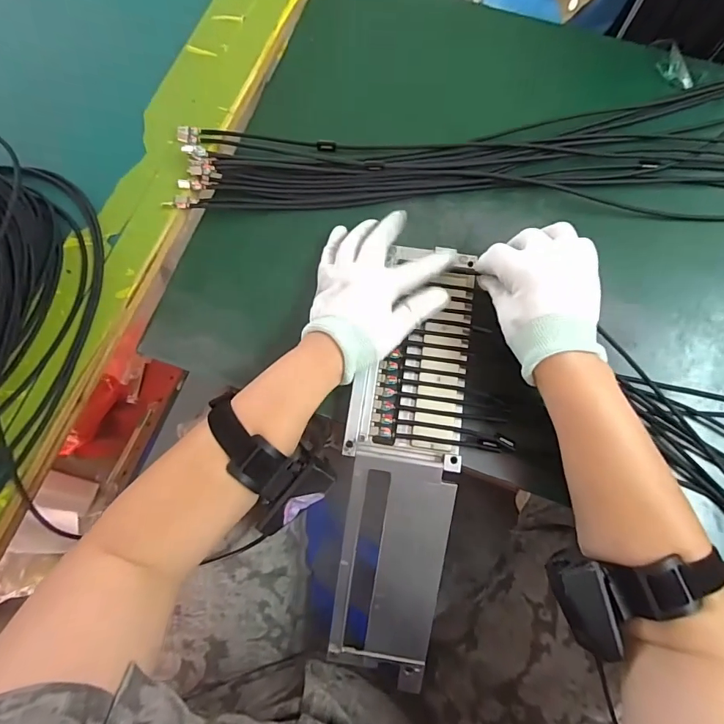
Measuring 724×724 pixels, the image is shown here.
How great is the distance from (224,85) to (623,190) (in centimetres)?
43.0

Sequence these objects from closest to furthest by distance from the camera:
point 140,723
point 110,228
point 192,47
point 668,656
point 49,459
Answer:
point 140,723
point 668,656
point 49,459
point 110,228
point 192,47

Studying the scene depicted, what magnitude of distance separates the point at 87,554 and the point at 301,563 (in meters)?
0.21

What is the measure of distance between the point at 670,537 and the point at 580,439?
0.08 meters

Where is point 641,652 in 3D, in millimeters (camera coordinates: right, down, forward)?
(190, 198, 293)

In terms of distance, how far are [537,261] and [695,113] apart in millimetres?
316

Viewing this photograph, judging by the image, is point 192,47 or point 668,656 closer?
point 668,656

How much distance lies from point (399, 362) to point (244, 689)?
0.33m

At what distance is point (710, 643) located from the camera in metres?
0.27

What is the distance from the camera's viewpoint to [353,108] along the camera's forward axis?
0.65 metres

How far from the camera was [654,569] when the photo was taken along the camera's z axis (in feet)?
0.95

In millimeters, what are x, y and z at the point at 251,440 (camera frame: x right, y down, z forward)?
(-82, 58, 321)

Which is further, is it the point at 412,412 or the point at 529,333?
the point at 412,412

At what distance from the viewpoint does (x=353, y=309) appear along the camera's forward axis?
36.1 cm

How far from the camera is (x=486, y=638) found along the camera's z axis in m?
0.40

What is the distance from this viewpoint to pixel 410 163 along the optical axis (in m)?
0.44

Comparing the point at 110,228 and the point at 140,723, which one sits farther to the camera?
the point at 110,228

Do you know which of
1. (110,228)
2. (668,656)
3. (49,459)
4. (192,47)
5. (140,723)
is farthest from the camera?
(192,47)

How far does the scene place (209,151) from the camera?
0.43 m

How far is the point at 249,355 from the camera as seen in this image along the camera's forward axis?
39.3 centimetres

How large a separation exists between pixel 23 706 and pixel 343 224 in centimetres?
39.1

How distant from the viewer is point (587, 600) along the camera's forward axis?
0.30m

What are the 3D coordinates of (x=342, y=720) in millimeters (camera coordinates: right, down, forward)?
(-16, 298, 358)
